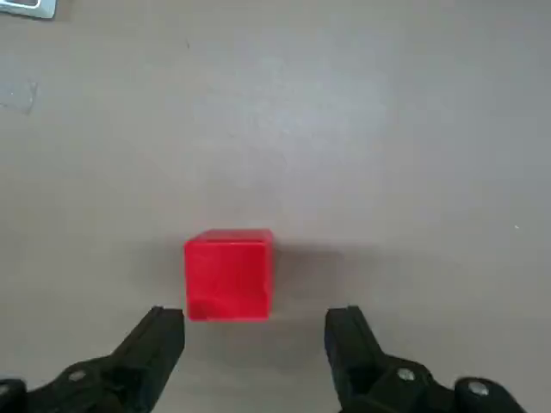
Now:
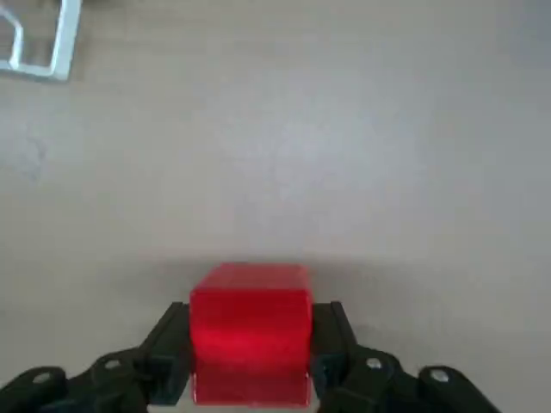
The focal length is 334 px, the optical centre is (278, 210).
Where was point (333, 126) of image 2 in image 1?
[308, 58]
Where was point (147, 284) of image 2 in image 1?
[139, 210]
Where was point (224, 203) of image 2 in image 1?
[208, 133]
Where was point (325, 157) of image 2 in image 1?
[300, 89]
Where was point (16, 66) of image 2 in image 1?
out of view
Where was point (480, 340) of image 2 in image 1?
[441, 253]
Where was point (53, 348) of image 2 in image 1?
[56, 270]
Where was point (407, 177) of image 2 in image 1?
[377, 106]
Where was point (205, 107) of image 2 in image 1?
[188, 42]
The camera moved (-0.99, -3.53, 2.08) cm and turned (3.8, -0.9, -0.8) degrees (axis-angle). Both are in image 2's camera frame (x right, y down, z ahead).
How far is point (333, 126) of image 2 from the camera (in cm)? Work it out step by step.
In image 1: (308, 58)
Lens distortion: small
Without the rotation = (308, 58) rotated by (-3.8, 0.9, 0.8) degrees = (314, 84)
Shift in y = 84 − 126 = -42 px
Pixels from centre = 84 − 210 = -126 px
Depth = (focal length × move down − pixels from centre × move ahead) ÷ shift = (334 × (-3.53) − (-126) × 2.08) ÷ (-42) = (-1179.02 − (-262.08)) ÷ (-42) = -916.94 ÷ (-42) = 21.8 cm
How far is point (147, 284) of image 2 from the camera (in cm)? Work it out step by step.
In image 1: (139, 210)
Lens distortion: small
Without the rotation = (139, 210) rotated by (-3.8, 0.9, 0.8) degrees = (145, 230)
Shift in y = 230 − 284 = -54 px
Pixels from centre = 230 − 210 = 20 px
Depth = (focal length × move down − pixels from centre × move ahead) ÷ shift = (334 × (-3.53) − 20 × 2.08) ÷ (-54) = (-1179.02 − 41.6) ÷ (-54) = -1220.62 ÷ (-54) = 22.6 cm
